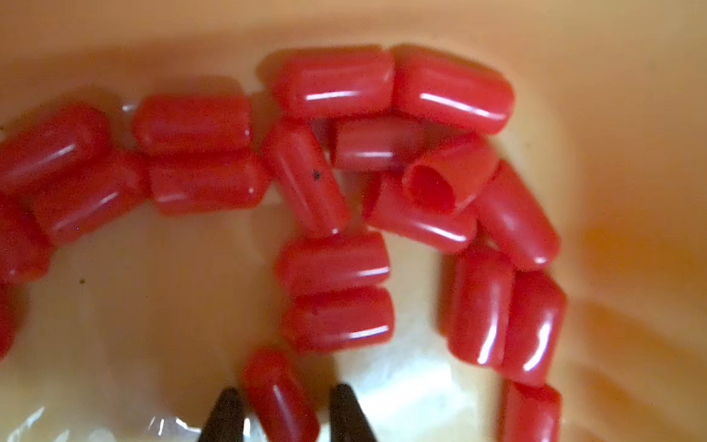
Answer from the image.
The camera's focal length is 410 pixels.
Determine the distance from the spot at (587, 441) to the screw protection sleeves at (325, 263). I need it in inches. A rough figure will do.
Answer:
About 3 in.
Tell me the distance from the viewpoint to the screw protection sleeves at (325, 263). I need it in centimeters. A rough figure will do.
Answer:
Close to 9 cm.
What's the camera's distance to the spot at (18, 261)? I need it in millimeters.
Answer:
I'd estimate 72 mm.
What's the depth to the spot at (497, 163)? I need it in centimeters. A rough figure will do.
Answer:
Approximately 9 cm.
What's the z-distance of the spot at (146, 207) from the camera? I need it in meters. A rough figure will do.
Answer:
Depth: 0.08 m.
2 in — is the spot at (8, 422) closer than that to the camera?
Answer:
no
